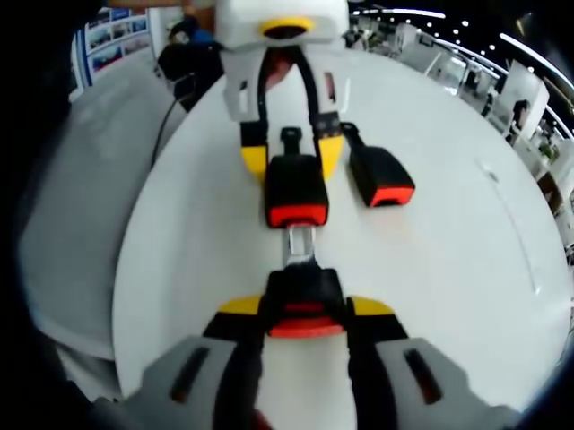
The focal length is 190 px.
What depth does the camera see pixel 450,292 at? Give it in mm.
approx. 122 millimeters
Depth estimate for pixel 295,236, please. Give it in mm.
approx. 154 millimeters
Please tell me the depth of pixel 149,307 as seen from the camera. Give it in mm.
approx. 115 millimeters
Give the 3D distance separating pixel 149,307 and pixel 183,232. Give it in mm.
approx. 81 millimeters
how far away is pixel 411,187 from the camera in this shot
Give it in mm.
approx. 150 millimeters
